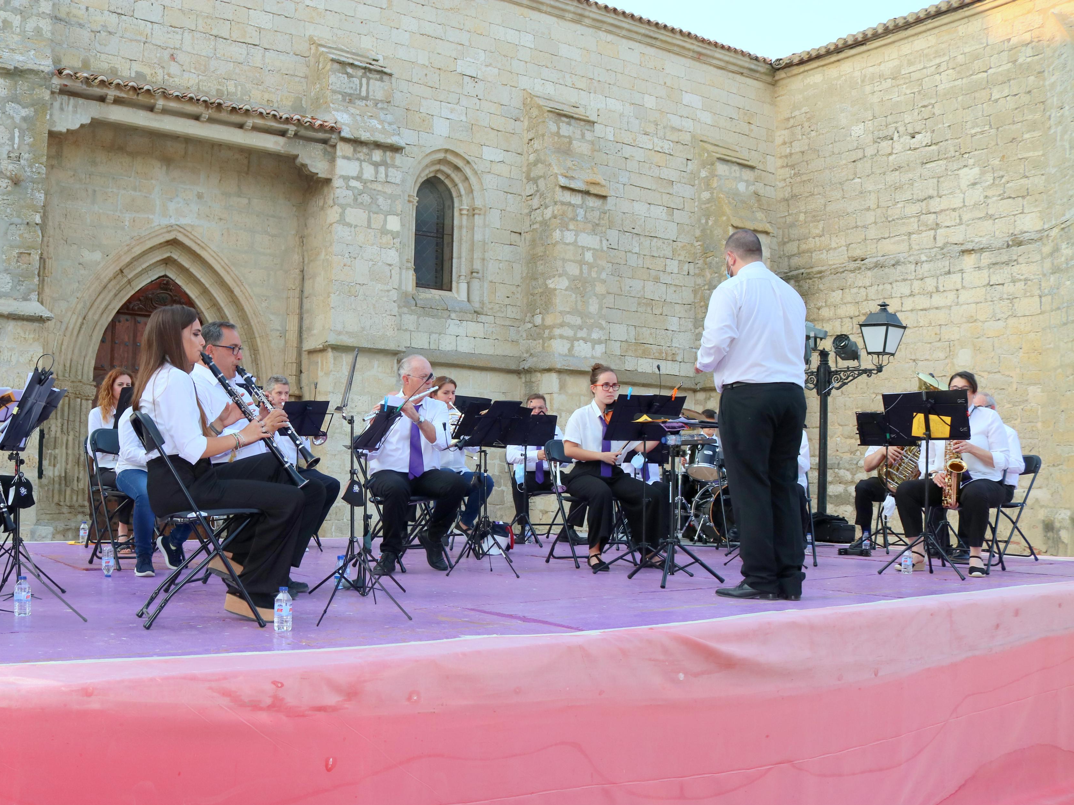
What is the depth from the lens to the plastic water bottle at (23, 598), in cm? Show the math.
Edge pixels: (22, 574), (22, 615)
True span parallel to the image plane ≈ 20.3 cm
Span in pixels = 615 − 574 = 41 px
Focal length ≈ 970 px
Distance = focal length × true span / span in pixels = 970 × 20.3 / 41 = 480.3 cm
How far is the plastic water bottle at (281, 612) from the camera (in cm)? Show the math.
Edge pixels: (283, 587), (283, 632)
True span parallel to the image plane ≈ 20.5 cm
Span in pixels = 632 − 587 = 45 px
Distance = focal length × true span / span in pixels = 970 × 20.5 / 45 = 441.9 cm
